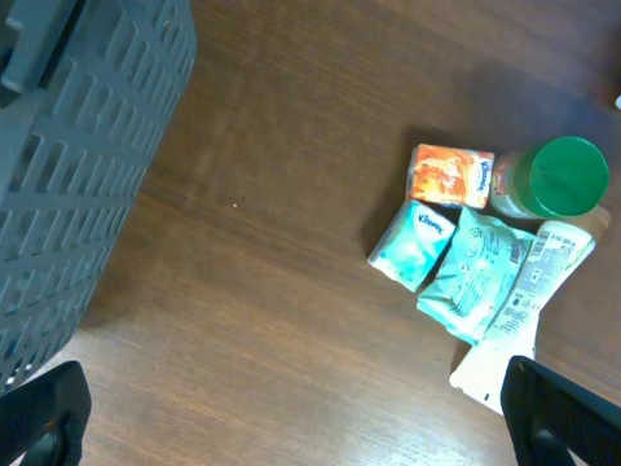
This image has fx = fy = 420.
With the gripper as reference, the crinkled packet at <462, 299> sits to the right.
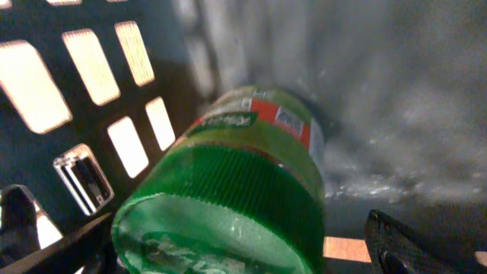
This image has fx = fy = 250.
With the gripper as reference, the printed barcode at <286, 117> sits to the right.
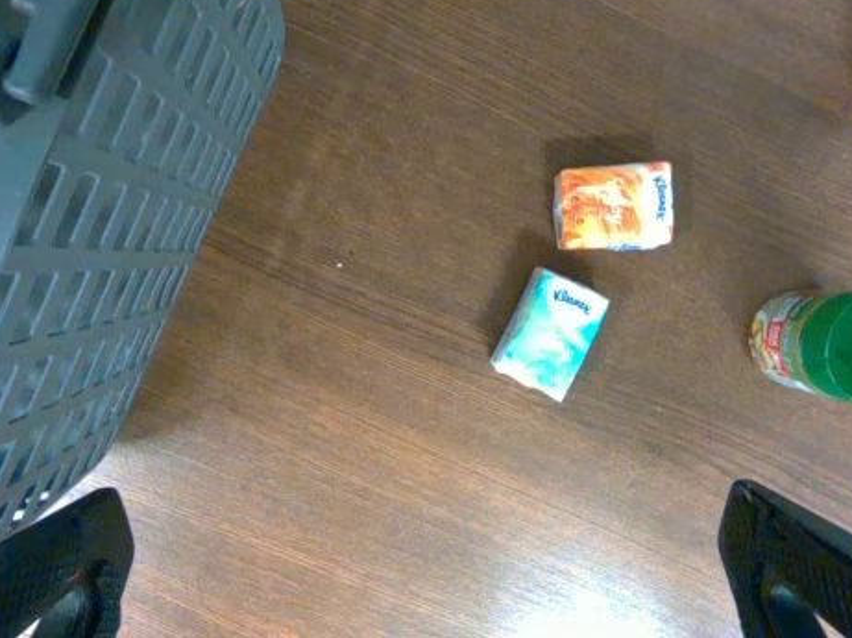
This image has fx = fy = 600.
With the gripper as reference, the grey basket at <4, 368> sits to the left.
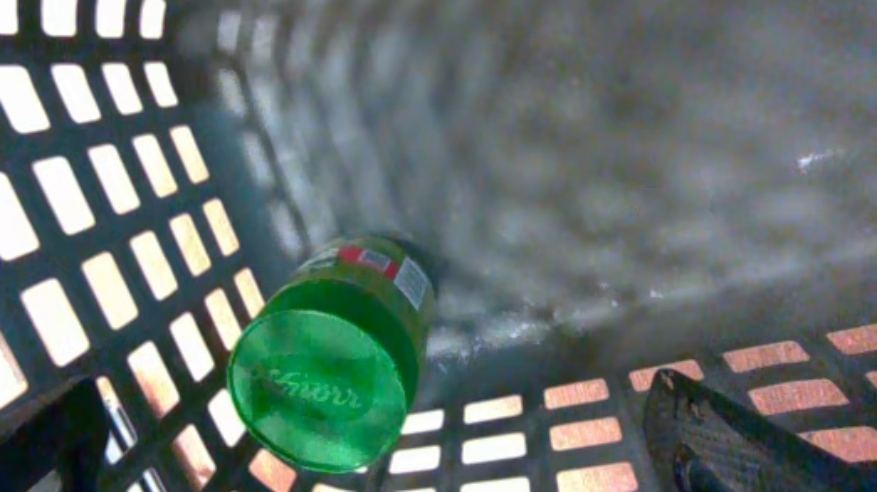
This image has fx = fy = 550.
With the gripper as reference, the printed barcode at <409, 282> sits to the right.
